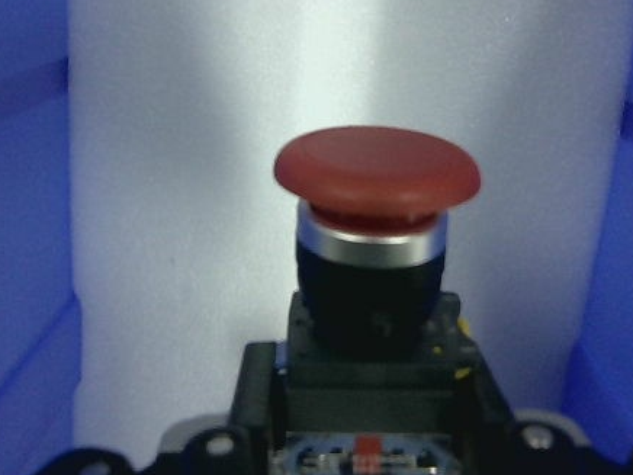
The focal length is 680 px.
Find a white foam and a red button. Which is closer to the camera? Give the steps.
White foam: at (240, 23), depth ≈ 20.9 cm
Red button: at (388, 179), depth ≈ 12.5 cm
Comparison: 12.5 < 20.9
Closer to the camera: red button
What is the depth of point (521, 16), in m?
0.205
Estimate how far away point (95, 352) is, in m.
0.238
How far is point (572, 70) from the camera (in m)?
0.207
